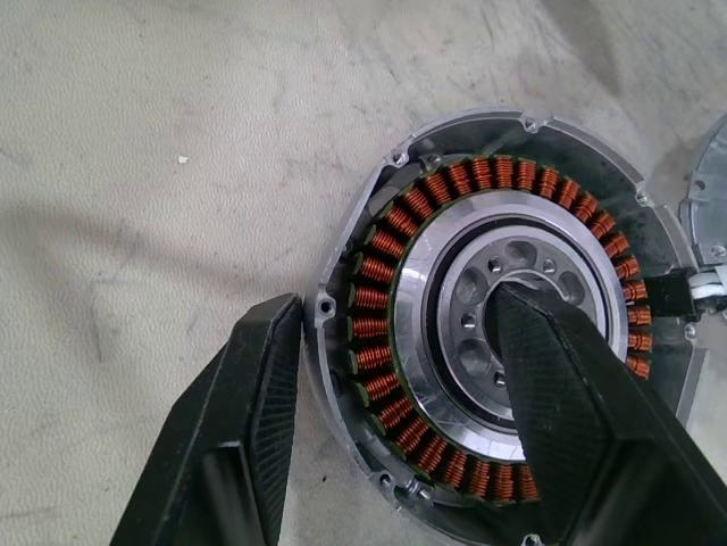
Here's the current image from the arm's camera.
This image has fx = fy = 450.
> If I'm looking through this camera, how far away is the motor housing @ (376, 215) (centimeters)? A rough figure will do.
Approximately 11 centimeters
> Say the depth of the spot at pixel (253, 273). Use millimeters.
Approximately 112 millimeters
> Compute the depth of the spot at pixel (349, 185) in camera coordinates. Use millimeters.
Approximately 124 millimeters
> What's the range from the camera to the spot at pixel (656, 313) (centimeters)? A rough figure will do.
Approximately 12 centimeters
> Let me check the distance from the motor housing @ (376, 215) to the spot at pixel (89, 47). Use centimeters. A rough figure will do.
Approximately 8 centimeters
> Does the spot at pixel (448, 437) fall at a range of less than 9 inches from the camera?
Yes
